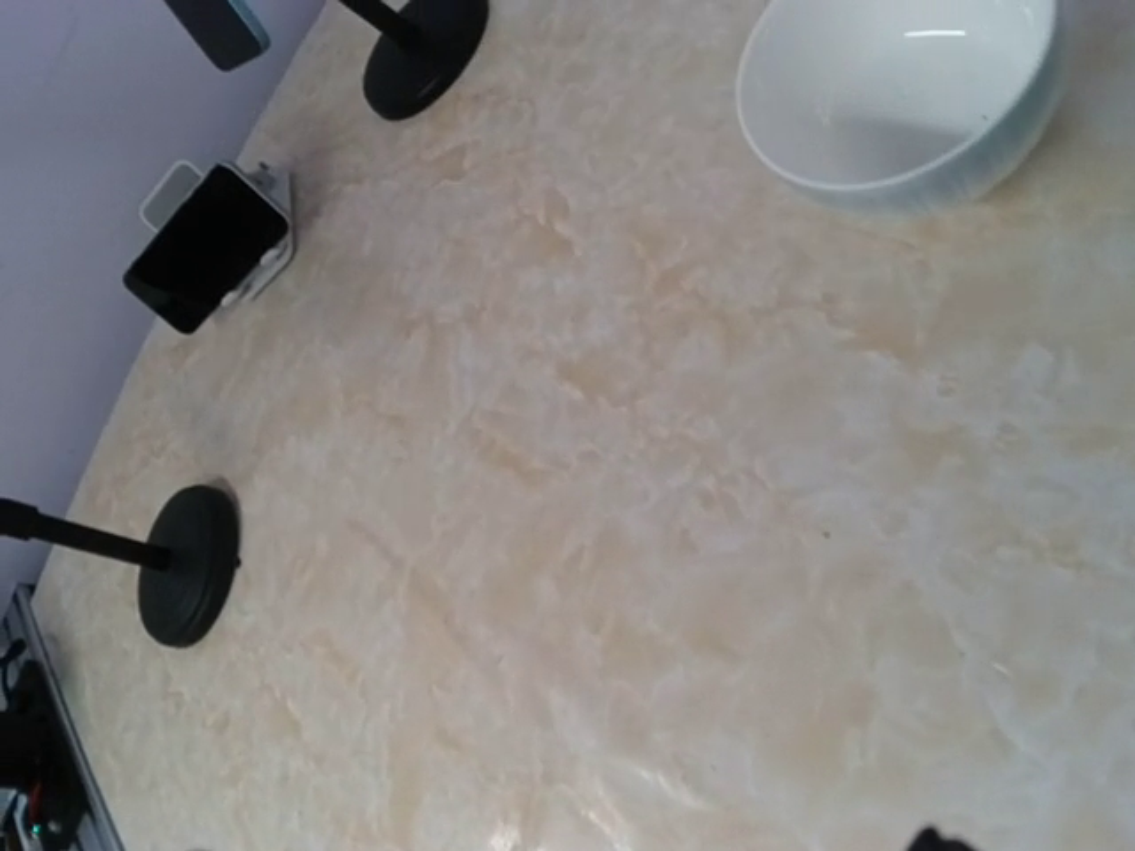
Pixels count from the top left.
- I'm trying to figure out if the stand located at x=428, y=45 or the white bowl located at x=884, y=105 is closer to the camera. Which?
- the white bowl
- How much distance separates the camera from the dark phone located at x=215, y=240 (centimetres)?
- about 61.7 centimetres
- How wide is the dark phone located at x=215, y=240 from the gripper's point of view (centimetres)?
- about 6.8 centimetres
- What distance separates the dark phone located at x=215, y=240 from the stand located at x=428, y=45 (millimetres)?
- about 204 millimetres
